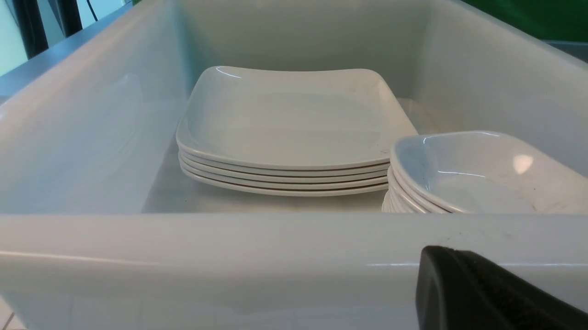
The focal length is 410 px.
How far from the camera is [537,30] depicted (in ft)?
1.98

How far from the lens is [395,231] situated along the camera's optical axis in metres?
0.14

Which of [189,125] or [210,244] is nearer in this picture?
[210,244]

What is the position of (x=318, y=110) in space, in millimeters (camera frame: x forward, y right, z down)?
(496, 27, -72)

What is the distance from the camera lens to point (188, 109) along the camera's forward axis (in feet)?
1.46

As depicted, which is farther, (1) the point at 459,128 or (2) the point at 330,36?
(2) the point at 330,36

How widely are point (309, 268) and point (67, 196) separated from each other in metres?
0.19

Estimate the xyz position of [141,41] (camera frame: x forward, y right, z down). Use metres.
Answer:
(0.400, -0.148, -0.124)

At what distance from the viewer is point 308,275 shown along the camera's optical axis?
12.7cm

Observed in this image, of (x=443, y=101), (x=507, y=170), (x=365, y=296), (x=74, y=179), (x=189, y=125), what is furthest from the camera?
(x=443, y=101)

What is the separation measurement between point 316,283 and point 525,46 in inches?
13.80

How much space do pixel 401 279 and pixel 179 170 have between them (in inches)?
13.46

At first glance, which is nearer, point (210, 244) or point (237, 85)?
point (210, 244)

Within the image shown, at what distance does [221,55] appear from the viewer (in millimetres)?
571

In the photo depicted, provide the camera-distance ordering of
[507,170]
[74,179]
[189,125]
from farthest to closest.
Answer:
[189,125] > [507,170] > [74,179]

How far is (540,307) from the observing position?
8.5 centimetres

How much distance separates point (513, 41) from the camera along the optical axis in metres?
0.39

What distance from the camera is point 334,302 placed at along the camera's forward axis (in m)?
0.13

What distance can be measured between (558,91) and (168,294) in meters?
0.33

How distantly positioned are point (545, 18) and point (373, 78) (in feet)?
0.92

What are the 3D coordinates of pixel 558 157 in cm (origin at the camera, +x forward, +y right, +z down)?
(32.7, 20.6, -1.0)

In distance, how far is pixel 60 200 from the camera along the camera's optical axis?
0.816 feet

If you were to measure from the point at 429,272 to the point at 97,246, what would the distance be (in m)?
0.10
